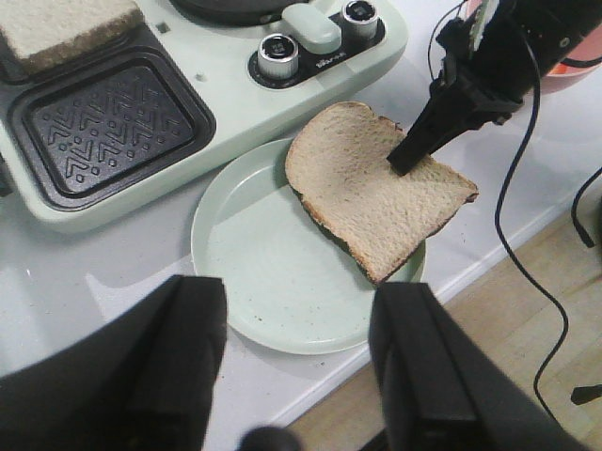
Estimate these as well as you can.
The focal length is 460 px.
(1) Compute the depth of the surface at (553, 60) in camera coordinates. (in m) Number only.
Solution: 0.269
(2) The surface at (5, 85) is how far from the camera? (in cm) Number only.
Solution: 37.2
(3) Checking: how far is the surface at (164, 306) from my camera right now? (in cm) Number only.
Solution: 9.4
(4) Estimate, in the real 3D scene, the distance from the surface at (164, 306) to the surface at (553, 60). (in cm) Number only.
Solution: 26.7
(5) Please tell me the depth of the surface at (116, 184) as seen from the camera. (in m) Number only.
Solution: 0.333
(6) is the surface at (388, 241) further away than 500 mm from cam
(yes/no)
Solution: no
